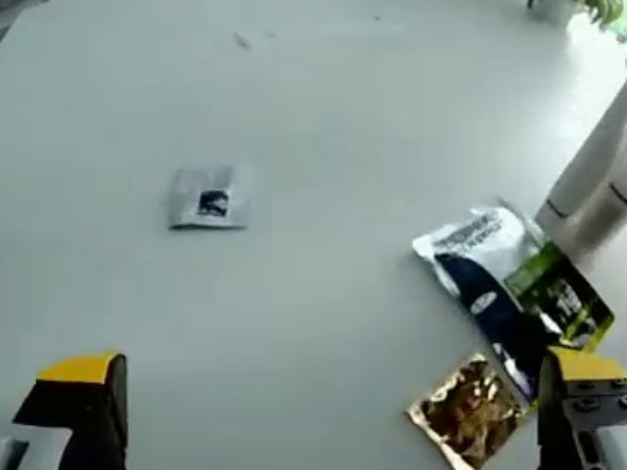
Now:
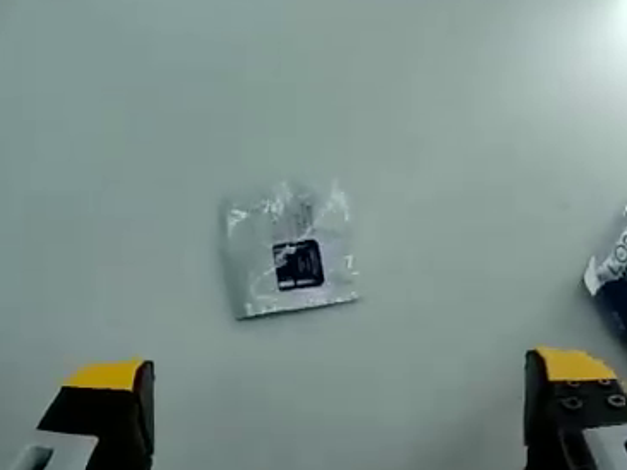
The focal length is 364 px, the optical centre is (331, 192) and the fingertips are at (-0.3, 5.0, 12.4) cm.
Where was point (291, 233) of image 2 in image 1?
[214, 186]
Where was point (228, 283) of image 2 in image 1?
[169, 209]
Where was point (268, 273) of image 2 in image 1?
[195, 205]
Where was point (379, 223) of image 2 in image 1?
[270, 191]
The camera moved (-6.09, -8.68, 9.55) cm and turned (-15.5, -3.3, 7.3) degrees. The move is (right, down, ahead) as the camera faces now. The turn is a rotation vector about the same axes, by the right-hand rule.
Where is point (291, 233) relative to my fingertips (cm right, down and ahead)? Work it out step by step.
Same point in image 1: (214, 186)
Lens distortion: small
Without the rotation = (214, 186) rotated by (15.5, 3.3, -7.3) degrees = (227, 100)
Disparity in y = 100 − 233 = -133 px
Pixels from centre = 100 − 192 = -92 px
Depth = (focal length × move down − pixels from centre × move ahead) ÷ disparity = (364 × (-8.68) − (-92) × 9.55) ÷ (-133) = (-3159.52 − (-878.6)) ÷ (-133) = -2280.92 ÷ (-133) = 17.1 cm
Right of the camera = (x − centre x) × depth ÷ focal length = (291 − 331) × 17.1 ÷ 364 = -1.9 cm
Down from the camera = (y − centre y) × depth ÷ focal length = (233 − 192) × 17.1 ÷ 364 = 1.9 cm
Offset = (right, down, depth) − fingertips = (-1.9, 1.9, 17.1) − (-0.3, 5.0, 12.4) = (-1.6, -3.1, 4.7) cm
Would the fingertips close on that exact spot? no
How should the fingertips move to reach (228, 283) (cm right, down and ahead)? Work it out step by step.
Same point in image 1: (169, 209)
Lens distortion: small
Without the rotation = (169, 209) rotated by (15.5, 3.3, -7.3) degrees = (188, 129)
Disparity in y = 129 − 283 = -154 px
Pixels from centre = 129 − 192 = -63 px
Depth = (focal length × move down − pixels from centre × move ahead) ÷ disparity = (364 × (-8.68) − (-63) × 9.55) ÷ (-154) = (-3159.52 − (-601.65)) ÷ (-154) = -2557.87 ÷ (-154) = 16.6 cm
Right of the camera ≈ -4.9 cm
Down from the camera ≈ 4.4 cm
Offset = (right, down, depth) − fingertips = (-4.9, 4.4, 16.6) − (-0.3, 5.0, 12.4) = (-4.6, -0.6, 4.2) cm
Would the fingertips close on that exact spot? no
